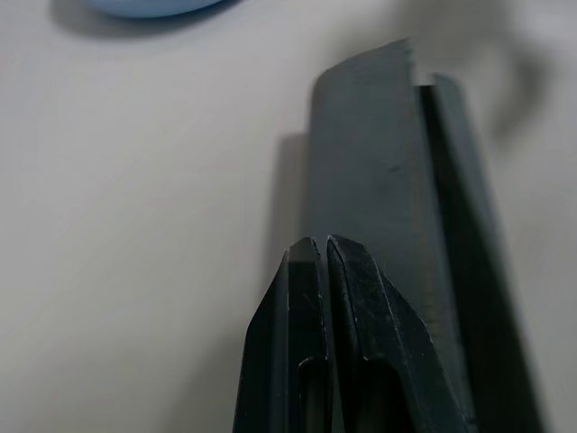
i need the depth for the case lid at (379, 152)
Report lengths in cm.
Depth: 12.2 cm.
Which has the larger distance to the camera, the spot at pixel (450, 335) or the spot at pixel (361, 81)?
The spot at pixel (361, 81) is farther.
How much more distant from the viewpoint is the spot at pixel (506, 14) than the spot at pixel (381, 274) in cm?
I'd say 14.4 cm.
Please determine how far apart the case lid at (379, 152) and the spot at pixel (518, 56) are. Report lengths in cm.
Straight line: 14.1 cm.
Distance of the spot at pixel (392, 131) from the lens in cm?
The camera is 12.4 cm from the spot at pixel (392, 131).
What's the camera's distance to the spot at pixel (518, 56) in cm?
That's 19.7 cm.
